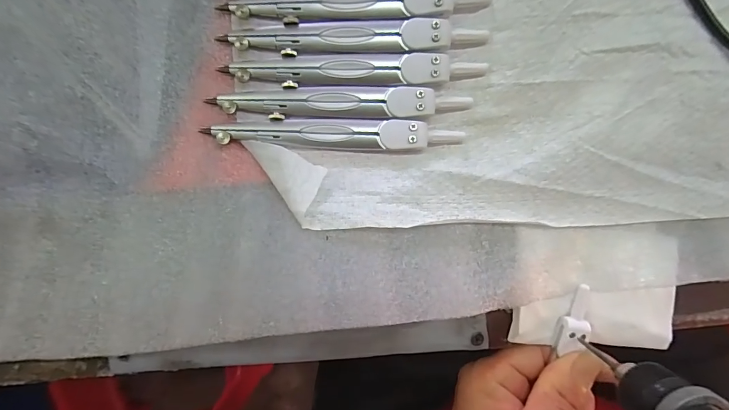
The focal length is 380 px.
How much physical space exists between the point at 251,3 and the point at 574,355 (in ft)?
0.796

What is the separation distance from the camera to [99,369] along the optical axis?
21.4 centimetres

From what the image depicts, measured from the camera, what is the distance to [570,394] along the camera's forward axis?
0.631ft

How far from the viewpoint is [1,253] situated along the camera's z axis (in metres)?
0.198

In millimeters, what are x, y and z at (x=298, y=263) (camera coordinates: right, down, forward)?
(-29, 26, 169)

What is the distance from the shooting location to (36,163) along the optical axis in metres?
0.193

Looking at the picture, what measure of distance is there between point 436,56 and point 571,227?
4.39 inches

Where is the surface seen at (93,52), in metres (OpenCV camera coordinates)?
(-0.132, -0.074, 0.187)

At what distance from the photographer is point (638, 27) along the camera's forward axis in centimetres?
19.2

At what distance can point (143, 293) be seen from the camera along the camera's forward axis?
18.7 cm

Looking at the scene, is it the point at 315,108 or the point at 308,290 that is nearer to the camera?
the point at 308,290

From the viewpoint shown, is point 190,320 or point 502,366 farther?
point 502,366

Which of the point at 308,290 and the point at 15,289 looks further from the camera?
the point at 15,289

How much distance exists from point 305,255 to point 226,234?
0.045 metres

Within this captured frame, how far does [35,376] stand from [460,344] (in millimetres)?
237

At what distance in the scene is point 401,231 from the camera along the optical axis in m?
0.188

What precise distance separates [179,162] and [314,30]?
9.5 cm

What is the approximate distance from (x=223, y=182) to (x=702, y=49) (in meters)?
0.247

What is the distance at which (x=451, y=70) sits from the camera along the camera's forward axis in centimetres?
19.0

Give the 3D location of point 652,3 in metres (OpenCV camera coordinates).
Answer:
(0.144, -0.101, 0.192)

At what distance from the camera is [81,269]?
7.61 inches
